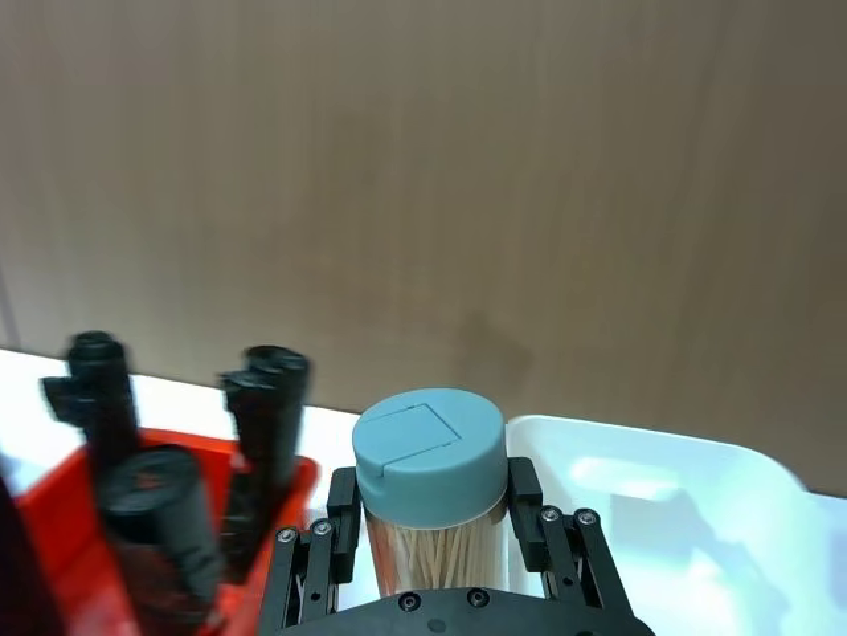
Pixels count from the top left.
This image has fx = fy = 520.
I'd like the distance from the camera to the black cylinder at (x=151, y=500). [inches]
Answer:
The camera is 8.8in from the black cylinder at (x=151, y=500).
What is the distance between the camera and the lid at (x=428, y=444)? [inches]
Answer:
5.6in, roughly.
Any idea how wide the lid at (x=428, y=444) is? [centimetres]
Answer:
4.1cm or so.
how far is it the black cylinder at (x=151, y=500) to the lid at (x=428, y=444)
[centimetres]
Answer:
Looks like 14.9cm.
